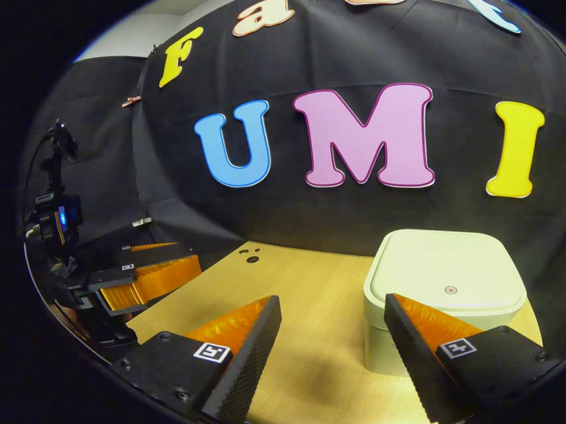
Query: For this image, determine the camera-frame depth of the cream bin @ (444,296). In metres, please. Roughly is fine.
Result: 0.15 m
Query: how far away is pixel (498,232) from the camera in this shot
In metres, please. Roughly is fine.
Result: 0.37 m
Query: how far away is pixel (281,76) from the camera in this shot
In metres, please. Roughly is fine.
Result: 0.48 m
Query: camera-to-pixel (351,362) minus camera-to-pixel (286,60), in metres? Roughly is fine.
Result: -0.13 m
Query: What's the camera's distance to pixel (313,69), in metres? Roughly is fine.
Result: 0.43 m
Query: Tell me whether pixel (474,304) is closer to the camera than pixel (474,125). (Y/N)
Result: Y
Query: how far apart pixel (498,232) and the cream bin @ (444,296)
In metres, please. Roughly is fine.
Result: 0.50 m
